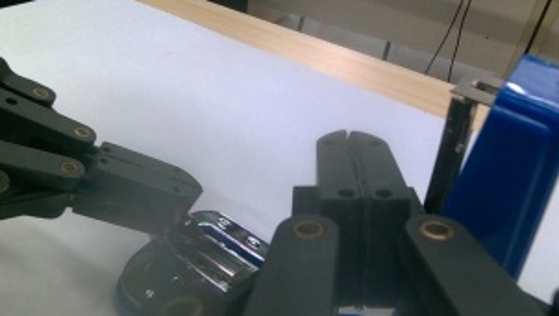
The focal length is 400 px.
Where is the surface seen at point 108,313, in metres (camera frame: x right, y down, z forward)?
(-0.069, 0.063, 0.171)

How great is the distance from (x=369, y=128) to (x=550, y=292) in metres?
0.144

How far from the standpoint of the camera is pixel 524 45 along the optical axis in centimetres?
117.4

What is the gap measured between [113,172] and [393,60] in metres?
1.404

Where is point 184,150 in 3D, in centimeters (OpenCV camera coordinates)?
(-5.8, -0.5, 25.2)

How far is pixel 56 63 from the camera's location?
12.81 inches

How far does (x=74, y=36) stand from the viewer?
0.364m

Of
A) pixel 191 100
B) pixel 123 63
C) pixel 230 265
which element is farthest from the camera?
pixel 123 63

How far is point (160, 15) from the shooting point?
1.337 feet

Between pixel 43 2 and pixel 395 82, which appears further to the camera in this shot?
pixel 43 2

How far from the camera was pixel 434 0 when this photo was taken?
1.236 m

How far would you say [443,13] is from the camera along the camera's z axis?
1.240 meters

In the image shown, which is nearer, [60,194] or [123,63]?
[60,194]

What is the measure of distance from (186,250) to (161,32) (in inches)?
10.74

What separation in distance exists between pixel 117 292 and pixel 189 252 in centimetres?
3.5

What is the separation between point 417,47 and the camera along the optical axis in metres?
1.348

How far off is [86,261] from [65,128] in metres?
0.071

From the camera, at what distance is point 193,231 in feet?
0.571

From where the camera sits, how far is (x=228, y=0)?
3.801ft

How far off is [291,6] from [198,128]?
138.8 centimetres

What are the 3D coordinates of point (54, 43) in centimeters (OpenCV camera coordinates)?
(-18.9, -9.7, 35.0)

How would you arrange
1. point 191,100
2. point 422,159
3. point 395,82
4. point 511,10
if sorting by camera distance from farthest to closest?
point 511,10 → point 395,82 → point 191,100 → point 422,159

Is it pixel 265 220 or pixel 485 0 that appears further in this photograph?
pixel 485 0
